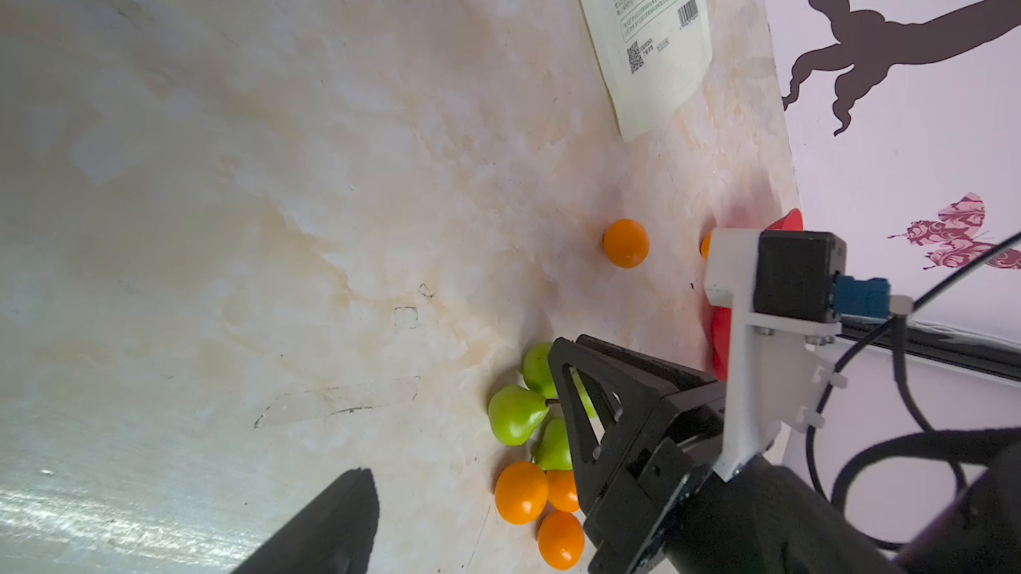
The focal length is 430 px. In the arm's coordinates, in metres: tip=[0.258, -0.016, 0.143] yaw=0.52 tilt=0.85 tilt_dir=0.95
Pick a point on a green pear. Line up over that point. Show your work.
Green pear: at (515, 408)
Spot straight below the gripper: (331, 344)
Offset right in the image ≈ 0.085 m
Offset up in the image ≈ -0.052 m
Image right, in the arm's axes = (cos(yaw), sin(yaw)) = (cos(0.52), sin(0.52)) = (0.868, 0.497)
Image up, in the arm's axes = (-sin(yaw), cos(yaw)) = (-0.497, 0.868)
Move = offset right × image right + offset up × image up = 0.085 × (0.868, 0.497) + (-0.052) × (-0.497, 0.868) = (0.100, -0.003) m
Goal = tip + move = (0.258, -0.016) + (0.100, -0.003) = (0.358, -0.019) m
Length of the move = √(0.100² + (-0.003)²) = 0.100 m
Lined up already (within 0.02 m)? 0.100 ≥ 0.02, so no
